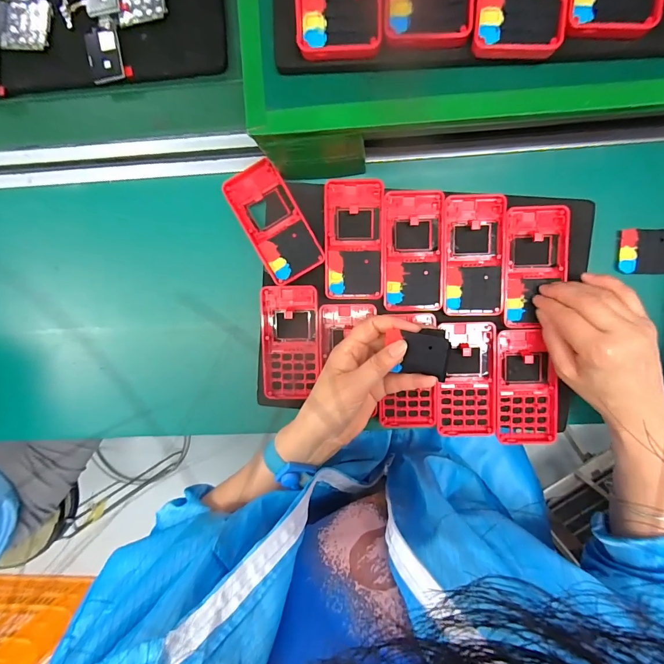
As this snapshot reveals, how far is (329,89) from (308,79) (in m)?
0.017

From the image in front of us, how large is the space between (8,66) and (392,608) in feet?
2.189

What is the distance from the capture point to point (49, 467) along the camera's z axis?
2.350ft

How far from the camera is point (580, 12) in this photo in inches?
9.46

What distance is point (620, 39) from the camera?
0.796 ft

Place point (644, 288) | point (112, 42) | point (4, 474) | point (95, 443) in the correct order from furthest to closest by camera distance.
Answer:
point (95, 443), point (4, 474), point (112, 42), point (644, 288)

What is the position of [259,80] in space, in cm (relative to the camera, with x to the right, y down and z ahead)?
(-5.6, -20.1, 29.2)

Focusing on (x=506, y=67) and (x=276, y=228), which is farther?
(x=276, y=228)

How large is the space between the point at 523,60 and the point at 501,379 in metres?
0.280

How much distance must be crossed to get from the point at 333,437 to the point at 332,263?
0.585 ft

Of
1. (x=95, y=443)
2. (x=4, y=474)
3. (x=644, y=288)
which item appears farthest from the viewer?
(x=95, y=443)

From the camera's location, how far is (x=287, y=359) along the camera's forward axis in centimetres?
39.9

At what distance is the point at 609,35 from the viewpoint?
0.241 m

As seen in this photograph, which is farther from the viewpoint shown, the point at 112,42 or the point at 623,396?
the point at 112,42

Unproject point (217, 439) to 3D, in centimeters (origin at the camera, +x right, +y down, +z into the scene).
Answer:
(-41.6, 40.4, 133.8)

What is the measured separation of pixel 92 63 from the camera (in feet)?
1.375

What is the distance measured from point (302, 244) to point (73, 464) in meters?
0.720

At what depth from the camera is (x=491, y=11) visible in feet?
0.813

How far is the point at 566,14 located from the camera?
238mm

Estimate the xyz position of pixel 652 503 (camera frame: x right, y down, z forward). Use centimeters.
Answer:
(29.1, 15.6, 29.1)

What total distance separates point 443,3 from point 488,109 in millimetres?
78

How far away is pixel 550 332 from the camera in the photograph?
32.2 cm

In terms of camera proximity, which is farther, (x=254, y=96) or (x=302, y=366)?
(x=302, y=366)
